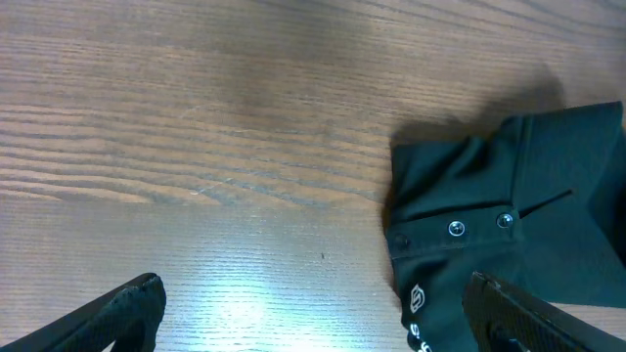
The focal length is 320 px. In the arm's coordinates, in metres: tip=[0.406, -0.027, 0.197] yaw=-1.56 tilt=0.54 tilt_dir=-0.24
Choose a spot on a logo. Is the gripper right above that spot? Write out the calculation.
Logo: at (418, 297)
Spot straight below the gripper: (280, 226)
Gap right in the picture ≈ 0.116 m
Gap up in the picture ≈ -0.058 m
Picture right, in the arm's axes = (cos(yaw), sin(yaw)) = (cos(-1.56), sin(-1.56)) = (0.011, -1.000)
Picture up, in the arm's axes = (-sin(yaw), cos(yaw)) = (1.000, 0.011)
Move = gap right × picture right + gap up × picture up = 0.116 × (0.011, -1.000) + (-0.058) × (1.000, 0.011) = (-0.057, -0.117) m
Target = tip + move = (0.406, -0.027) + (-0.057, -0.117) = (0.349, -0.144) m
Distance to move = √((-0.057)² + (-0.117)²) = 0.130 m
Lined up (within 0.02 m)? 0.130 ≥ 0.02, so no
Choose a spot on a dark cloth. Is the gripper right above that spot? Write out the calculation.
Dark cloth: at (542, 175)
Spot straight below the gripper: (280, 226)
Gap right in the picture ≈ 0.221 m
Gap up in the picture ≈ 0.049 m
Picture right, in the arm's axes = (cos(yaw), sin(yaw)) = (cos(-1.56), sin(-1.56)) = (0.011, -1.000)
Picture up, in the arm's axes = (-sin(yaw), cos(yaw)) = (1.000, 0.011)
Move = gap right × picture right + gap up × picture up = 0.221 × (0.011, -1.000) + 0.049 × (1.000, 0.011) = (0.051, -0.220) m
Target = tip + move = (0.406, -0.027) + (0.051, -0.220) = (0.457, -0.247) m
Distance to move = √(0.051² + (-0.220)²) = 0.226 m
Lined up (within 0.02 m)? 0.226 ≥ 0.02, so no
